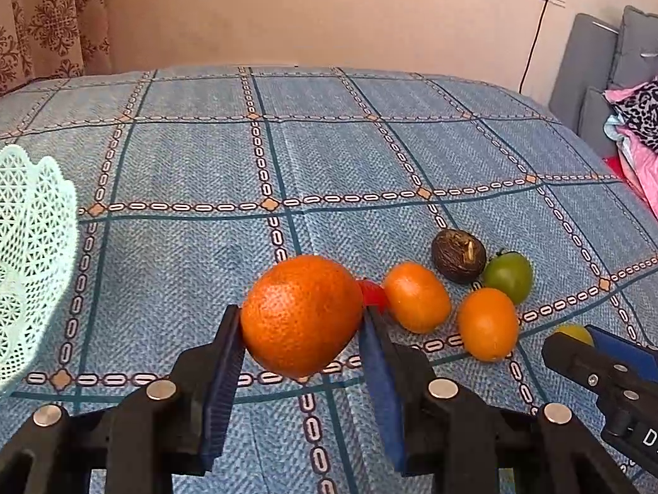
Comparing the roundish orange and the tabletop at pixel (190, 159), the more distant object is the tabletop.
The roundish orange has a width of 4 cm.
The camera sees the basket at a depth of 22 cm.
In the real scene, the roundish orange at pixel (301, 314) and the tabletop are separated by 24 cm, point to point.
